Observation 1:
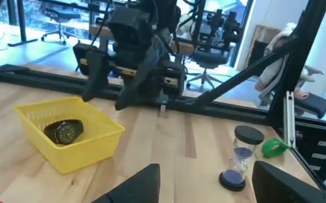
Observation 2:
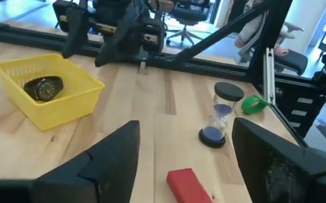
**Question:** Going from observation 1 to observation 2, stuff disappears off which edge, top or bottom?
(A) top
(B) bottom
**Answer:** A

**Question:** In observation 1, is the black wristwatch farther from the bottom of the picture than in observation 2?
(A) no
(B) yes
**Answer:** A

